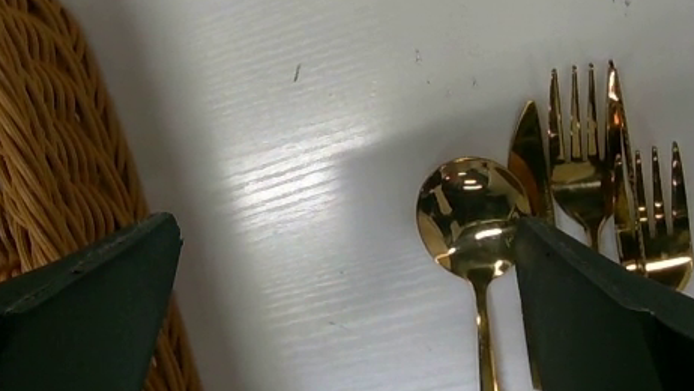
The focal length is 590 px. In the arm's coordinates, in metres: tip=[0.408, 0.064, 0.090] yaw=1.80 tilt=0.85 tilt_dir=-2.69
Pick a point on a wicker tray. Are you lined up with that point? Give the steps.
Wicker tray: at (3, 172)
Where the gripper would land if lowered straight down: (400, 196)
Gap right in the image ≈ -0.115 m
Gap up in the image ≈ 0.012 m
Image right, in the arm's axes = (cos(yaw), sin(yaw)) = (cos(1.80), sin(1.80)) = (-0.227, 0.974)
Image up, in the arm's axes = (-sin(yaw), cos(yaw)) = (-0.974, -0.227)
Move = gap right × image right + gap up × image up = -0.115 × (-0.227, 0.974) + 0.012 × (-0.974, -0.227) = (0.014, -0.115) m
New position = tip + move = (0.408, 0.064) + (0.014, -0.115) = (0.422, -0.051) m
Length of the move = √(0.014² + (-0.115)²) = 0.116 m
Lined up (within 0.02 m)? 0.116 ≥ 0.02, so no
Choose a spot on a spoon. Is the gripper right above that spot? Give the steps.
Spoon: at (470, 202)
Where the gripper would land if lowered straight down: (400, 196)
Gap right in the image ≈ 0.028 m
Gap up in the image ≈ 0.003 m
Image right, in the arm's axes = (cos(yaw), sin(yaw)) = (cos(1.80), sin(1.80)) = (-0.227, 0.974)
Image up, in the arm's axes = (-sin(yaw), cos(yaw)) = (-0.974, -0.227)
Move = gap right × image right + gap up × image up = 0.028 × (-0.227, 0.974) + 0.003 × (-0.974, -0.227) = (-0.009, 0.027) m
New position = tip + move = (0.408, 0.064) + (-0.009, 0.027) = (0.399, 0.091) m
Length of the move = √((-0.009)² + 0.027²) = 0.028 m
Lined up (within 0.02 m)? 0.028 ≥ 0.02, so no
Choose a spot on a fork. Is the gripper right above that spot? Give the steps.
Fork: at (582, 176)
Where the gripper would land if lowered straight down: (400, 196)
Gap right in the image ≈ 0.064 m
Gap up in the image ≈ 0.009 m
Image right, in the arm's axes = (cos(yaw), sin(yaw)) = (cos(1.80), sin(1.80)) = (-0.227, 0.974)
Image up, in the arm's axes = (-sin(yaw), cos(yaw)) = (-0.974, -0.227)
Move = gap right × image right + gap up × image up = 0.064 × (-0.227, 0.974) + 0.009 × (-0.974, -0.227) = (-0.023, 0.060) m
New position = tip + move = (0.408, 0.064) + (-0.023, 0.060) = (0.385, 0.124) m
Length of the move = √((-0.023)² + 0.060²) = 0.064 m
Lined up (within 0.02 m)? 0.064 ≥ 0.02, so no
